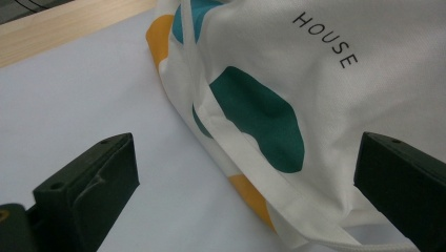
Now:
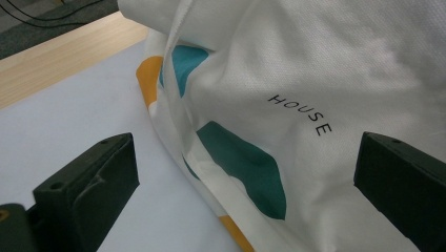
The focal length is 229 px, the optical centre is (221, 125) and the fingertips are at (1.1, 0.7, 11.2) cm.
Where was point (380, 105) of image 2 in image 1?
[415, 20]
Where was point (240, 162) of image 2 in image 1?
[253, 115]
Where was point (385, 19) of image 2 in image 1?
out of view
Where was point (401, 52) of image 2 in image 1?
out of view
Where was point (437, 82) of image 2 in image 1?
out of view
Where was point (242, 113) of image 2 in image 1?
[262, 45]
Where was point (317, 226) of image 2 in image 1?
[337, 169]
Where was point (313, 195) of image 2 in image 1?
[336, 133]
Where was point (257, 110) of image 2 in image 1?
[278, 40]
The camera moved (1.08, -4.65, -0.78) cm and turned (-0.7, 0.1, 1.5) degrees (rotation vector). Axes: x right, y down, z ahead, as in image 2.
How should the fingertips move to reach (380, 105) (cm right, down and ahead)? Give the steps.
Same point in image 1: (415, 20)
Lens distortion: small
Without the rotation = (415, 20) rotated by (0.7, -0.1, -1.5) degrees = (413, 12)
Disparity in y = 12 - 105 = -93 px
Pixels from centre = 12 - 125 = -113 px
Depth = (focal length × move down - pixels from centre × move ahead) / disparity = (229 × (-4.65) - (-113) × (-0.78)) / (-93) = (-1064.85 - 88.14) / (-93) = -1152.99 / (-93) = 12.4 cm
Right of the camera = (x - centre x) × depth / focal length = (380 - 221) × 12.4 / 229 = 8.6 cm
Down from the camera = (y - centre y) × depth / focal length = (105 - 125) × 12.4 / 229 = -1.1 cm
From the fingertips = (right, down, depth) - fingertips = (8.6, -1.1, 12.4) - (1.1, 0.7, 11.2) = (7.5, -1.8, 1.2) cm
Is that point where the fingertips would close? no
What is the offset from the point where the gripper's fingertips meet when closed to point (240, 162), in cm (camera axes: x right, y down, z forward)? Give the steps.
Same point in image 1: (253, 115)
Lens distortion: small
Without the rotation = (253, 115) rotated by (0.7, -0.1, -1.5) degrees = (252, 111)
Disparity in y = 111 - 162 = -51 px
Pixels from centre = 111 - 125 = -14 px
Depth = (focal length × move down - pixels from centre × move ahead) / disparity = (229 × (-4.65) - (-14) × (-0.78)) / (-51) = (-1064.85 - 10.92) / (-51) = -1075.77 / (-51) = 21.1 cm
Right of the camera = (x - centre x) × depth / focal length = (240 - 221) × 21.1 / 229 = 1.8 cm
Down from the camera = (y - centre y) × depth / focal length = (162 - 125) × 21.1 / 229 = 3.4 cm
From the fingertips = (right, down, depth) - fingertips = (1.8, 3.4, 21.1) - (1.1, 0.7, 11.2) = (0.7, 2.7, 9.9) cm
Is that point where the fingertips would close? no
